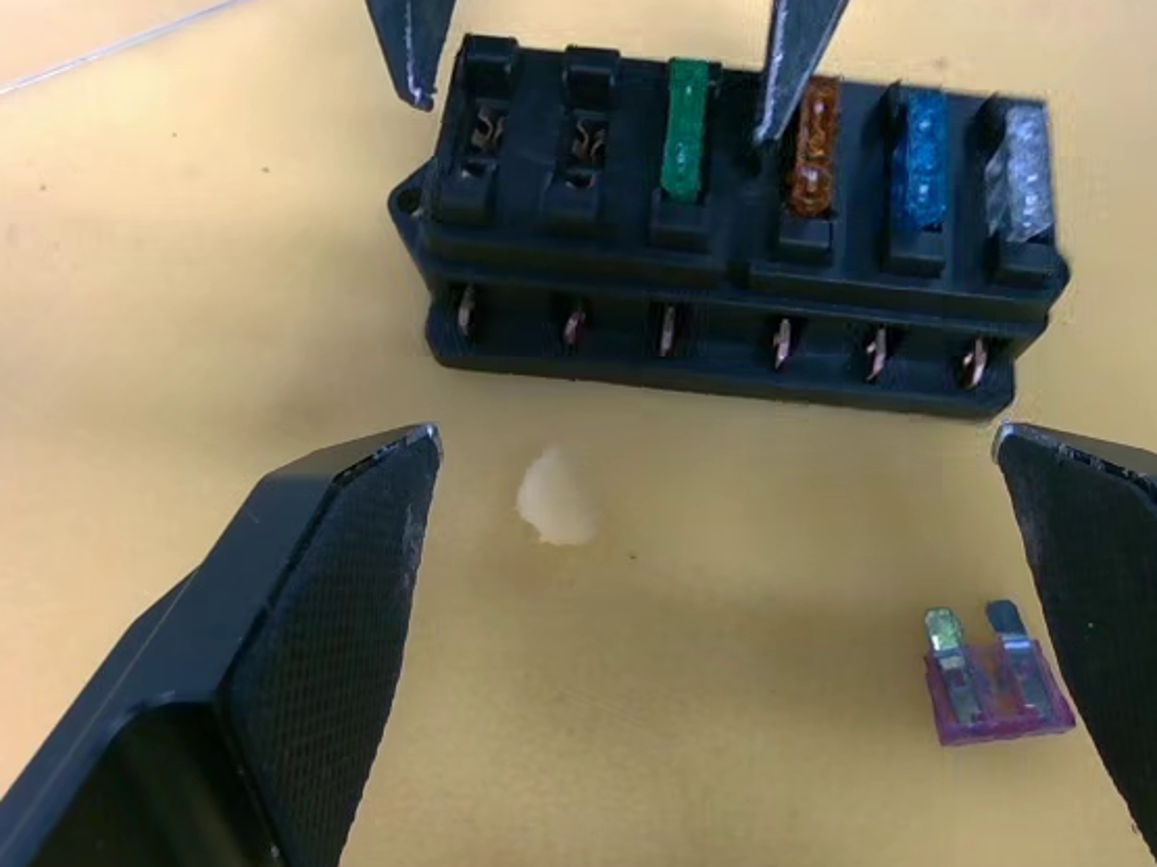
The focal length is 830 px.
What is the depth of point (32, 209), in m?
0.147
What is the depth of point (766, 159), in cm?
12.4
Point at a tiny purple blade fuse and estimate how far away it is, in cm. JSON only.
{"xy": [995, 682], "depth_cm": 11.1}
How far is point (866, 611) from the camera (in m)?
0.119
